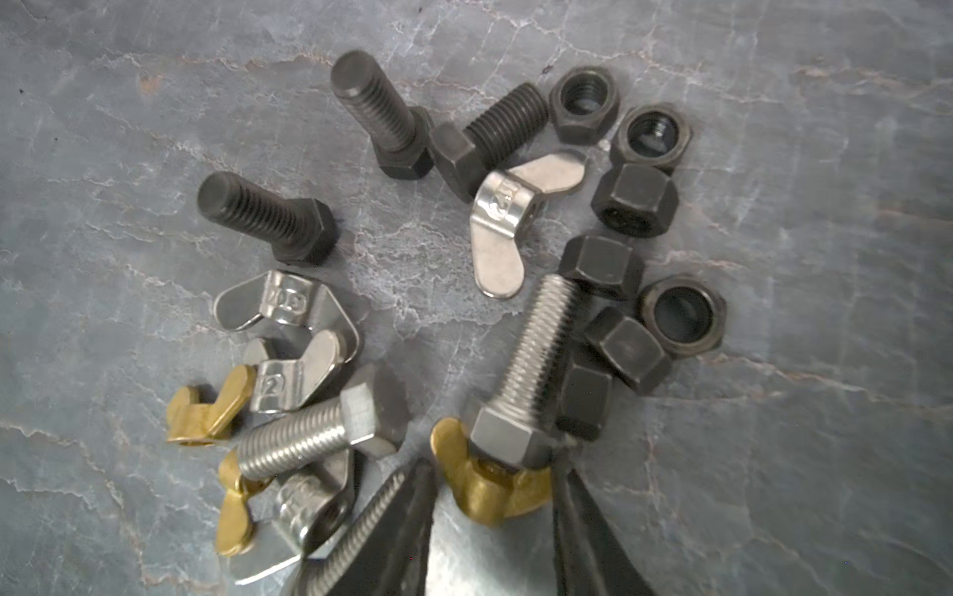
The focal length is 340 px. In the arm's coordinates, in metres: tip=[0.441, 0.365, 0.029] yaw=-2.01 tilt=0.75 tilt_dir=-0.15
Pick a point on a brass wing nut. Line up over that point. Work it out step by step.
Brass wing nut: at (495, 495)
Spot straight below the gripper: (484, 477)
Error right in the image ≈ 0.003 m
Error up in the image ≈ -0.004 m
Image right, in the arm's axes = (cos(yaw), sin(yaw)) = (cos(-2.01), sin(-2.01)) = (-0.425, -0.905)
Image up, in the arm's axes = (-sin(yaw), cos(yaw)) = (0.905, -0.425)
Move = error right × image right + error up × image up = 0.003 × (-0.425, -0.905) + (-0.004) × (0.905, -0.425) = (-0.005, -0.001) m
New position = tip + move = (0.441, 0.365) + (-0.005, -0.001) = (0.436, 0.364) m
Distance to move = √((-0.005)² + (-0.001)²) = 0.005 m
Lined up before the move (within 0.02 m)? 0.005 < 0.02, so yes
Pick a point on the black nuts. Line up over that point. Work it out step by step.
Black nuts: at (627, 345)
Spot straight below the gripper: (484, 477)
Error right in the image ≈ 0.039 m
Error up in the image ≈ 0.033 m
Image right, in the arm's axes = (cos(yaw), sin(yaw)) = (cos(-2.01), sin(-2.01)) = (-0.425, -0.905)
Image up, in the arm's axes = (-sin(yaw), cos(yaw)) = (0.905, -0.425)
Move = error right × image right + error up × image up = 0.039 × (-0.425, -0.905) + 0.033 × (0.905, -0.425) = (0.013, -0.049) m
New position = tip + move = (0.441, 0.365) + (0.013, -0.049) = (0.454, 0.316) m
Distance to move = √(0.013² + (-0.049)²) = 0.051 m
Lined up before the move (within 0.02 m)? 0.051 ≥ 0.02, so no
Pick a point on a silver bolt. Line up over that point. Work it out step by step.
Silver bolt: at (536, 350)
Spot straight below the gripper: (484, 477)
Error right in the image ≈ 0.016 m
Error up in the image ≈ 0.033 m
Image right, in the arm's axes = (cos(yaw), sin(yaw)) = (cos(-2.01), sin(-2.01)) = (-0.425, -0.905)
Image up, in the arm's axes = (-sin(yaw), cos(yaw)) = (0.905, -0.425)
Move = error right × image right + error up × image up = 0.016 × (-0.425, -0.905) + 0.033 × (0.905, -0.425) = (0.023, -0.029) m
New position = tip + move = (0.441, 0.365) + (0.023, -0.029) = (0.464, 0.336) m
Distance to move = √(0.023² + (-0.029)²) = 0.037 m
Lined up before the move (within 0.02 m)? 0.037 ≥ 0.02, so no
